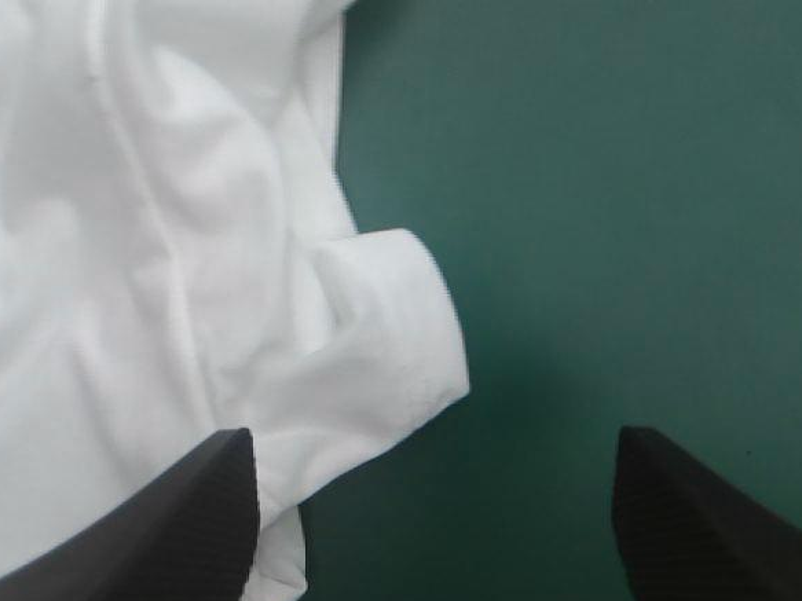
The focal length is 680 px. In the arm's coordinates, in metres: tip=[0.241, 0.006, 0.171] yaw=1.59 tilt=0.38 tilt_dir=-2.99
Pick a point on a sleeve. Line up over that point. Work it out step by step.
Sleeve: pixel (383, 330)
Going straight down, the gripper lands at: (440, 413)
Gap right in the picture ≈ -0.016 m
Gap up in the picture ≈ 0.023 m
Picture right, in the arm's axes = (cos(yaw), sin(yaw)) = (cos(1.59), sin(1.59)) = (-0.019, 1.000)
Picture up, in the arm's axes = (-sin(yaw), cos(yaw)) = (-1.000, -0.019)
Move = gap right × picture right + gap up × picture up = -0.016 × (-0.019, 1.000) + 0.023 × (-1.000, -0.019) = (-0.023, -0.016) m
New position = tip + move = (0.241, 0.006) + (-0.023, -0.016) = (0.218, -0.010) m
Distance to move = √((-0.023)² + (-0.016)²) = 0.028 m
Already lined up (within 0.02 m)? 0.028 ≥ 0.02, so no
